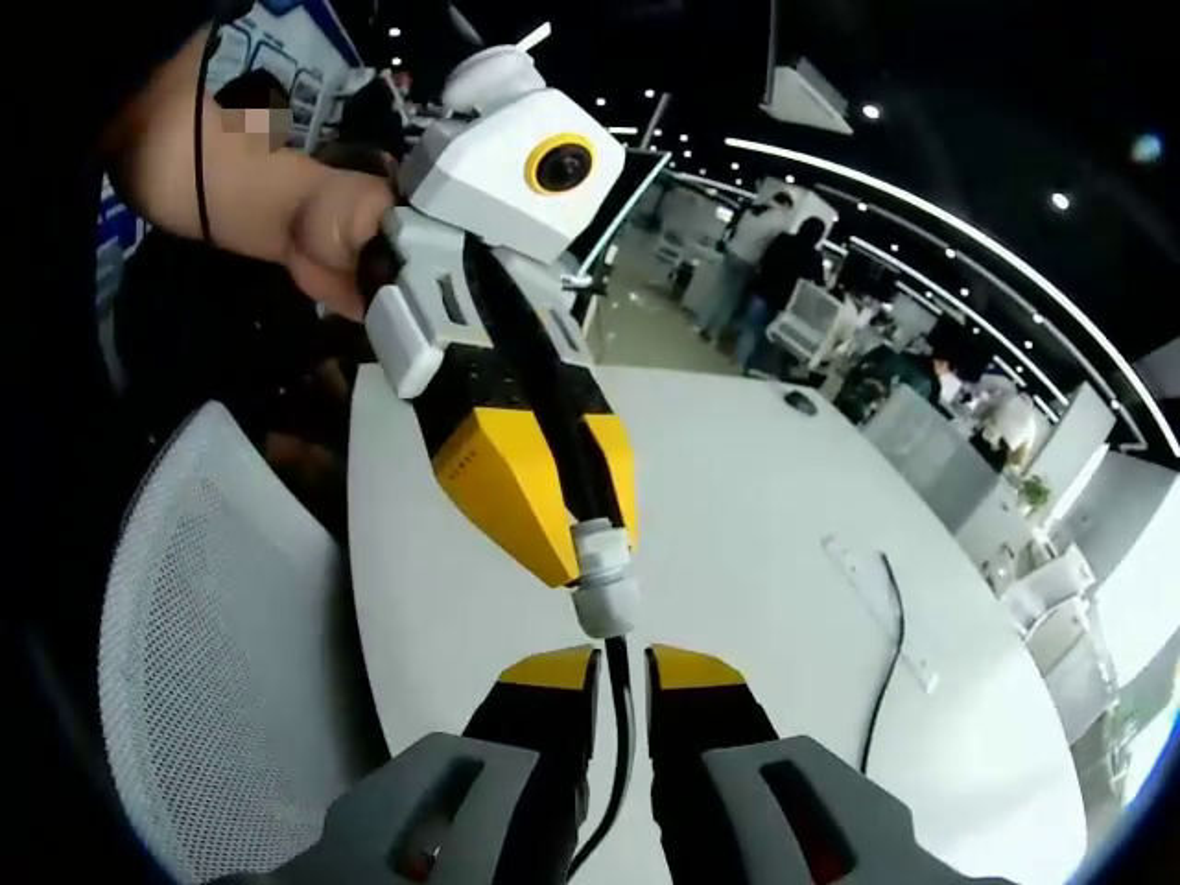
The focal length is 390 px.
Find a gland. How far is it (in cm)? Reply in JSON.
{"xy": [603, 576], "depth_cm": 10.0}
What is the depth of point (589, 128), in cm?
10.0
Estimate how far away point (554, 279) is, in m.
0.16
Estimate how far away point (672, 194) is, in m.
4.20
